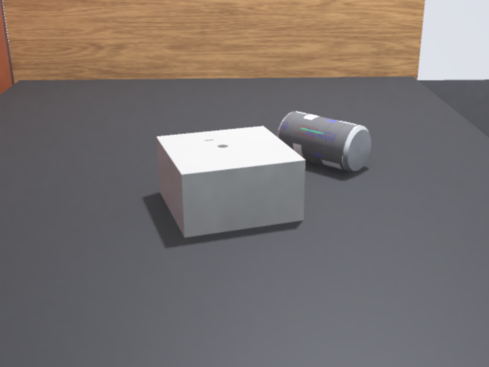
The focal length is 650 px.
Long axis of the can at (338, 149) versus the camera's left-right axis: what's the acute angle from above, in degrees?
Around 42°
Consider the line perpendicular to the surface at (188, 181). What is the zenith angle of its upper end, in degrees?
Around 90°
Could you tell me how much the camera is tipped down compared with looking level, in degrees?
Around 21°
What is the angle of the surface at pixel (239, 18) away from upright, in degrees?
Around 0°
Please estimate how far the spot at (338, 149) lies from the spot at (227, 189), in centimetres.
Around 22.2 centimetres
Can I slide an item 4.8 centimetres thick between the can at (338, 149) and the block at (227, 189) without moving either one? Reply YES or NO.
YES
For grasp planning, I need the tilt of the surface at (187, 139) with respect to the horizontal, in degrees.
Around 0°
